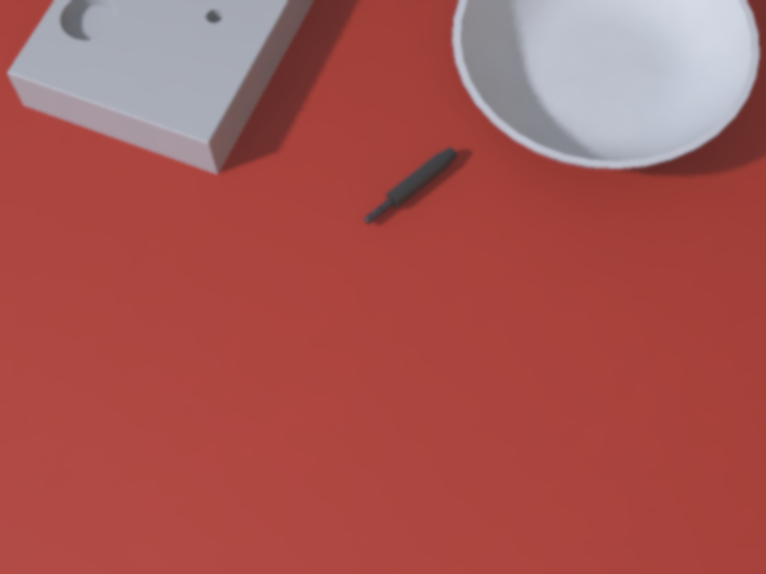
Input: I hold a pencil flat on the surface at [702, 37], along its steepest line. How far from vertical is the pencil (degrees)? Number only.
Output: 53
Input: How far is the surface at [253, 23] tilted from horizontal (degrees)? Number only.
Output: 0
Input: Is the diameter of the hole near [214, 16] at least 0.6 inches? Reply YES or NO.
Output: NO.
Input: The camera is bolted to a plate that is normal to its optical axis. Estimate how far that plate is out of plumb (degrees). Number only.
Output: 63
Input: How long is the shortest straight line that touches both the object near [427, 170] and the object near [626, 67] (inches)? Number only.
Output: 0.8
